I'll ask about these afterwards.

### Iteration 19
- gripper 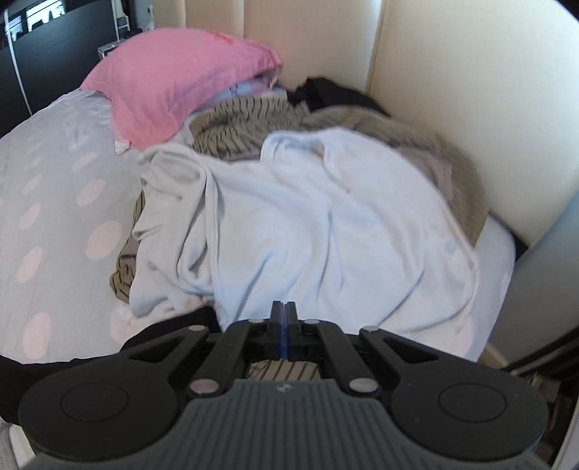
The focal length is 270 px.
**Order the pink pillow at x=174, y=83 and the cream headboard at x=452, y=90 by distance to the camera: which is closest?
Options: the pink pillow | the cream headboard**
the cream headboard

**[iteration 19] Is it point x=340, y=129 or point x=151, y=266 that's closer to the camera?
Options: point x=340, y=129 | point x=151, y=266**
point x=151, y=266

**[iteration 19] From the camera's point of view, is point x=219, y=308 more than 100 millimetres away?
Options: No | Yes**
Yes


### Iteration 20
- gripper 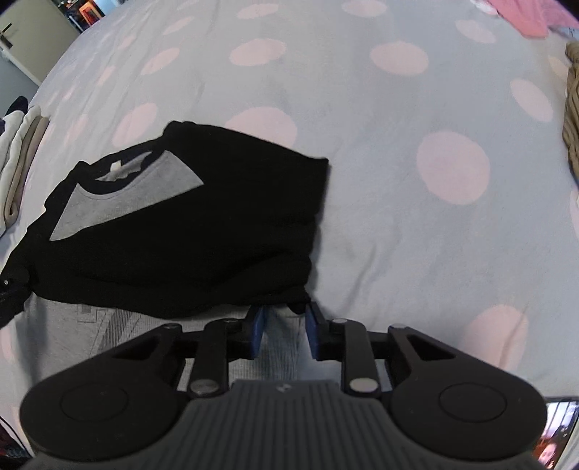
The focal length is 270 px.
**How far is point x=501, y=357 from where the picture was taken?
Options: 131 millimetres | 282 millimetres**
131 millimetres

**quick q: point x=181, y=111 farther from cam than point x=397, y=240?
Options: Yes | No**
Yes

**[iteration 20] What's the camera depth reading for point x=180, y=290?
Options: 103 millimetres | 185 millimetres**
185 millimetres

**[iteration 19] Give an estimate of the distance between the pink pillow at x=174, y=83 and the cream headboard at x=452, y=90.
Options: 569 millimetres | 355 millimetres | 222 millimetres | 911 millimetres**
569 millimetres


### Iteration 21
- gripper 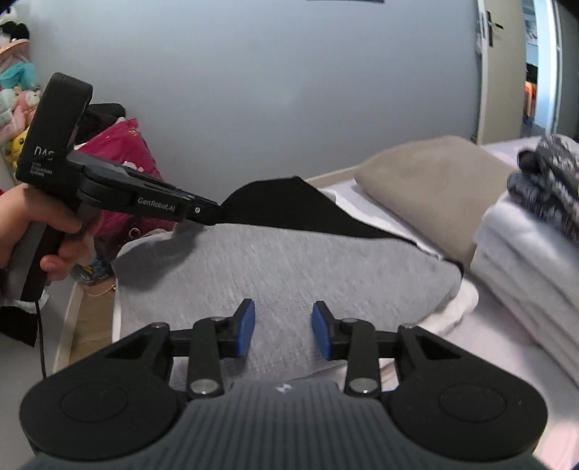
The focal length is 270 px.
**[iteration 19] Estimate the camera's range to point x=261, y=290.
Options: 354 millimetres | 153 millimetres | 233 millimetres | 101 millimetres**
233 millimetres

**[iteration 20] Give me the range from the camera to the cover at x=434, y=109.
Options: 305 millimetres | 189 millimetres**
189 millimetres

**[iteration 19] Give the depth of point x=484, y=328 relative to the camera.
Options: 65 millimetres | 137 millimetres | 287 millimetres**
287 millimetres

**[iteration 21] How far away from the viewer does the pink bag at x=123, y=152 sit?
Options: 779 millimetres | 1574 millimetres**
779 millimetres

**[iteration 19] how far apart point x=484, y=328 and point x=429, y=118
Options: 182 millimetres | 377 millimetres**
377 millimetres

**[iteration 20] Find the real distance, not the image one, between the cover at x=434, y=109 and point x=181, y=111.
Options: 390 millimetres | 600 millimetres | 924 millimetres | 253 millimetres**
253 millimetres

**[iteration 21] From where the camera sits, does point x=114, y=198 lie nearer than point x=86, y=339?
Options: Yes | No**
Yes

